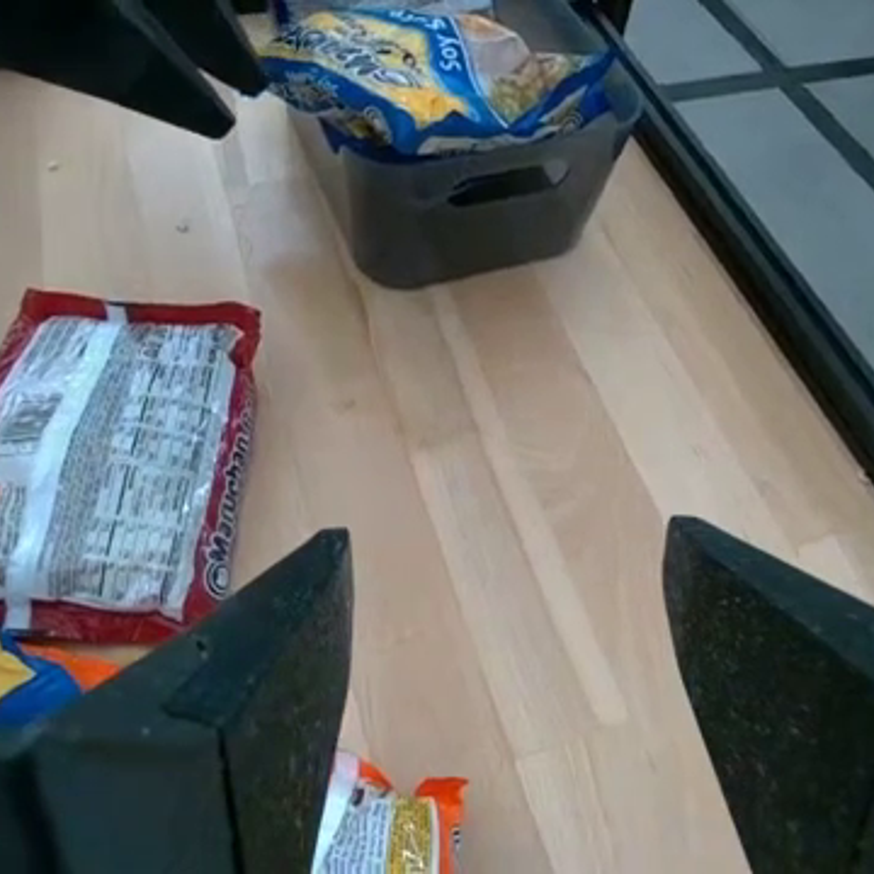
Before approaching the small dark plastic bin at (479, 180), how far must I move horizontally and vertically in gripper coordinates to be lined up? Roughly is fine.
Right 1 cm, up 4 cm.
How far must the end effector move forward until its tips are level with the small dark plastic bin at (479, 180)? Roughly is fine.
26 cm.
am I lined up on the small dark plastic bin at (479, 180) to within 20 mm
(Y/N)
N.
